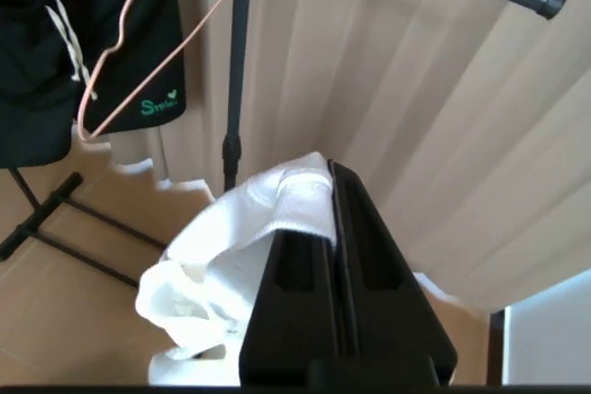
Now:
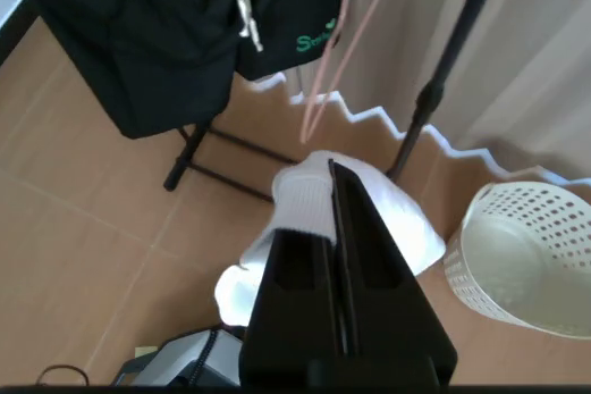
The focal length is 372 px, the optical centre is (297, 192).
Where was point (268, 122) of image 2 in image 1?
[132, 201]
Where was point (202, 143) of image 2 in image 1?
[54, 213]
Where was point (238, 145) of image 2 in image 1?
[95, 221]
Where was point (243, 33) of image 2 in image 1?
[75, 77]
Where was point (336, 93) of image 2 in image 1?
[203, 181]
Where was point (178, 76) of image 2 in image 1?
[10, 113]
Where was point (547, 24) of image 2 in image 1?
[351, 127]
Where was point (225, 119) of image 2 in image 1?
[86, 194]
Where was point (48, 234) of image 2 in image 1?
out of view
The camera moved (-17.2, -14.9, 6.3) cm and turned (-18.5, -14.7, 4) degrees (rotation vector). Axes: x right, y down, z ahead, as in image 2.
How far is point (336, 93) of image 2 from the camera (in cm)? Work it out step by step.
In image 1: (203, 181)
Lens distortion: small
Without the rotation = (203, 181) rotated by (18.5, 14.7, -4) degrees = (294, 61)
Shift in x = 294 - 336 = -42 px
Pixels from centre = 294 - 297 = -3 px
Depth = (focal length · move right - pixels from centre · move ahead) / shift = (372 · (-17.2) - (-3) · 6.3) / (-42) = (-6398.4 - (-18.9)) / (-42) = -6379.5 / (-42) = 151.9 cm
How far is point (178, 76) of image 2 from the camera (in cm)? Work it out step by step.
In image 1: (10, 113)
Lens distortion: too large to triangulate
Depth by eye ≈ 71.8 cm
